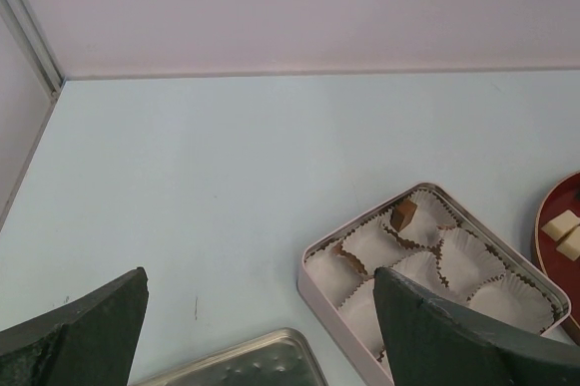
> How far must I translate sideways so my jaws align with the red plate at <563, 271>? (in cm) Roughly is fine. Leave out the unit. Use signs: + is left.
-32
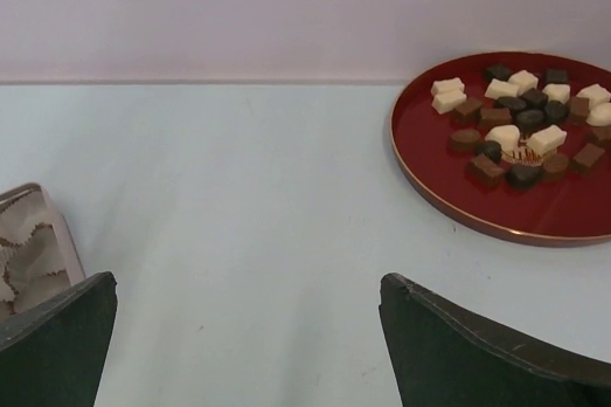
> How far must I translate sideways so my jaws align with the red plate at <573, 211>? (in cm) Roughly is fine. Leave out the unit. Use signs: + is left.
-33
